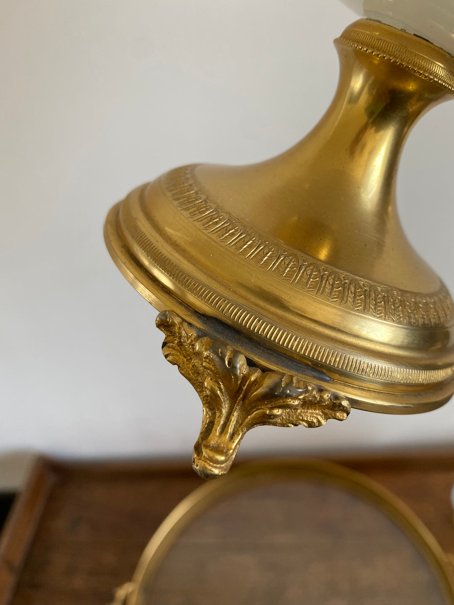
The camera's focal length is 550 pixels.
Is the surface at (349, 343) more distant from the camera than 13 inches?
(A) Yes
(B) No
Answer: B
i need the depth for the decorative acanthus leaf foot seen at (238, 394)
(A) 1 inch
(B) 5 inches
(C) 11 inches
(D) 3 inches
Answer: B
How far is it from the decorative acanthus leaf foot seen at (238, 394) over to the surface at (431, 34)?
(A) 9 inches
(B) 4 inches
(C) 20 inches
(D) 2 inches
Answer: B
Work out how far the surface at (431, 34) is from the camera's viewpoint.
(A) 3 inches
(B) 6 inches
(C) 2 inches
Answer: B
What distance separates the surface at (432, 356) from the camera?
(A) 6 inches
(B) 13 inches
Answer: A
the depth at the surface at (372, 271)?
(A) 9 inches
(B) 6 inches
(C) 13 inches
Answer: B
